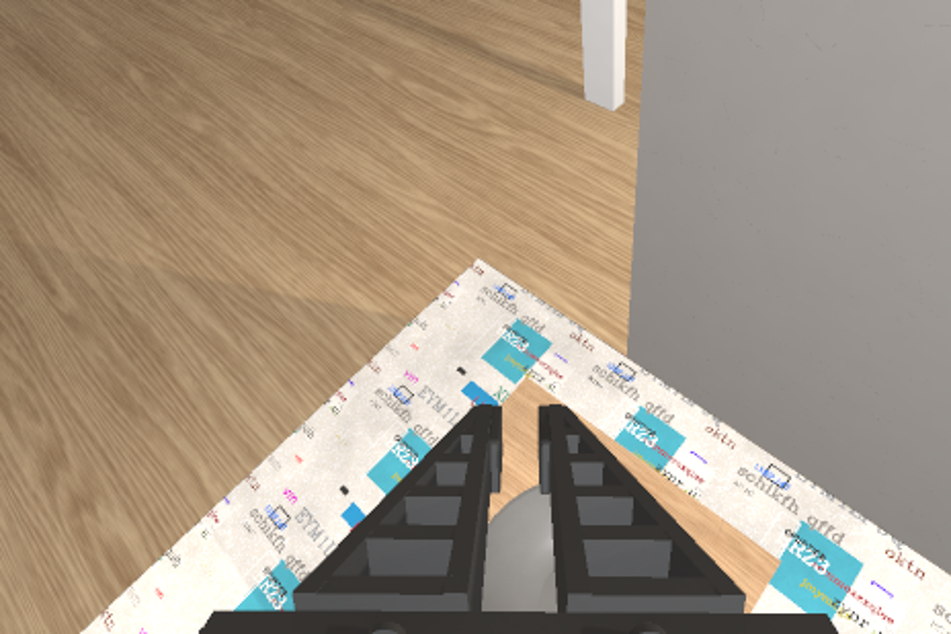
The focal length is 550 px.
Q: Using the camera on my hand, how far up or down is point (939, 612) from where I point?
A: down 25.3 cm
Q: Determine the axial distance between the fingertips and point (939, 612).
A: about 18.0 cm
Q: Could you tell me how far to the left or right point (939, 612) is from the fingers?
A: right 29.5 cm
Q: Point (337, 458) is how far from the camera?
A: about 51.7 cm
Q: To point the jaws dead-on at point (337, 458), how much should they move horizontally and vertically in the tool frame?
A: left 17.2 cm; down 22.4 cm
